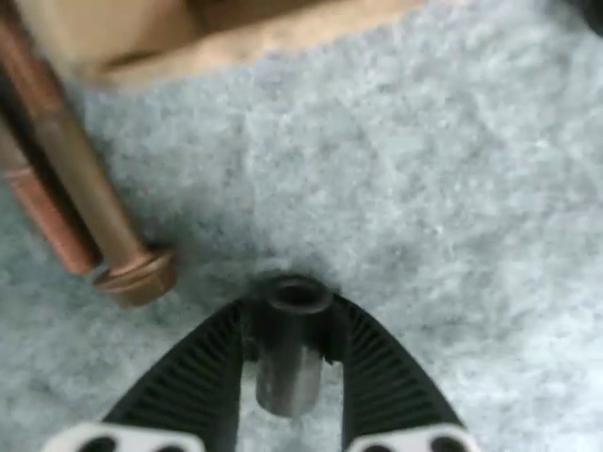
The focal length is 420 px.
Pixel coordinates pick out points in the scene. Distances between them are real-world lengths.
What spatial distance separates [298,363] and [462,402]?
56 mm

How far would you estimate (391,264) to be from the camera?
0.11 metres

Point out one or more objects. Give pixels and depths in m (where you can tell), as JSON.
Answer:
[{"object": "cardboard box", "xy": [236, 38]}, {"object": "grey table", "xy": [424, 187], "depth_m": 0.101}, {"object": "copper-coloured bolt", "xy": [76, 169], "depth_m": 0.097}, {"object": "dark sleeve", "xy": [288, 371], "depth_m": 0.108}]

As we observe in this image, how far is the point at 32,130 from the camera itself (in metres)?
0.10

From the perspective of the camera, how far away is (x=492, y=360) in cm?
12.1

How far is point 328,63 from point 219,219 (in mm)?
45

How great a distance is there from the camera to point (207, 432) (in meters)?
0.08

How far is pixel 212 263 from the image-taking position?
11.1cm

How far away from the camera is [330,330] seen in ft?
0.36

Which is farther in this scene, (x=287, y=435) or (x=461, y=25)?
(x=287, y=435)

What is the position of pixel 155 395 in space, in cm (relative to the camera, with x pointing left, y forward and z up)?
(3.2, 8.5, -3.4)

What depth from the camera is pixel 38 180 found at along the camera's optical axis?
9.9 centimetres

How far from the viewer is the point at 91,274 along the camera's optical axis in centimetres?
11.2

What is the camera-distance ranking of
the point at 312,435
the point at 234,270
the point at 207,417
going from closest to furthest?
the point at 207,417
the point at 234,270
the point at 312,435

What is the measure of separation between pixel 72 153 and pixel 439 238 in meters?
0.09

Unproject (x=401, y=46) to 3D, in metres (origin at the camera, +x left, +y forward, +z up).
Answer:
(-0.018, 0.089, 0.038)

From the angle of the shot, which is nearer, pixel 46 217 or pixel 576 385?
pixel 46 217

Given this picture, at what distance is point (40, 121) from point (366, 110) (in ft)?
0.23
